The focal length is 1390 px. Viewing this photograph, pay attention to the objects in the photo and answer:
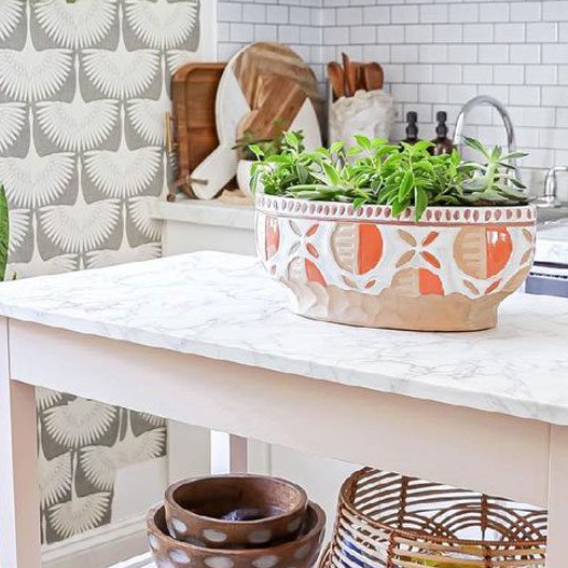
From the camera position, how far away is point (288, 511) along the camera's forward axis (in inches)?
84.7

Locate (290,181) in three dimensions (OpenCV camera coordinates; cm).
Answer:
(1, -13, 187)

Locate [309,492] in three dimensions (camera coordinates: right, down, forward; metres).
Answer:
(0.06, 0.53, 3.52)

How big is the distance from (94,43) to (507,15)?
1.07 meters

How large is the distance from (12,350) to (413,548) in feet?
2.33

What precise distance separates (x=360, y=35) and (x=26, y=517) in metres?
2.29

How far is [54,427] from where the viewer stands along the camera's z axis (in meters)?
3.53

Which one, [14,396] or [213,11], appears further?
[213,11]

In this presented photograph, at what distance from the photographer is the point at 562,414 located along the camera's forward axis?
1.38 metres

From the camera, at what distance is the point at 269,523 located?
202 cm

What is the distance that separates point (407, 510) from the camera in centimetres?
202

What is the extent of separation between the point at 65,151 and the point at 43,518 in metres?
0.92

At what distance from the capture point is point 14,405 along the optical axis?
6.75ft

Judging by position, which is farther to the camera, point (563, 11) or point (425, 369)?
point (563, 11)

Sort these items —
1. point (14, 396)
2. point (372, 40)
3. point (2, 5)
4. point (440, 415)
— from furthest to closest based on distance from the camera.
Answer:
1. point (372, 40)
2. point (2, 5)
3. point (14, 396)
4. point (440, 415)

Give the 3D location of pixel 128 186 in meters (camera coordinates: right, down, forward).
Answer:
(-0.40, -0.25, 3.69)

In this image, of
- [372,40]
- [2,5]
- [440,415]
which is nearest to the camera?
[440,415]

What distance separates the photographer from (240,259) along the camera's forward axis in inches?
93.4

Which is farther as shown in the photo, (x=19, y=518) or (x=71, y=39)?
(x=71, y=39)

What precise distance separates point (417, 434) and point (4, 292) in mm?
763

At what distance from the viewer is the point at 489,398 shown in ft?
4.71

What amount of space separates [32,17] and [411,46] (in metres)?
1.07

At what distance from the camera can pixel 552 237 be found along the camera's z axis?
2973 millimetres
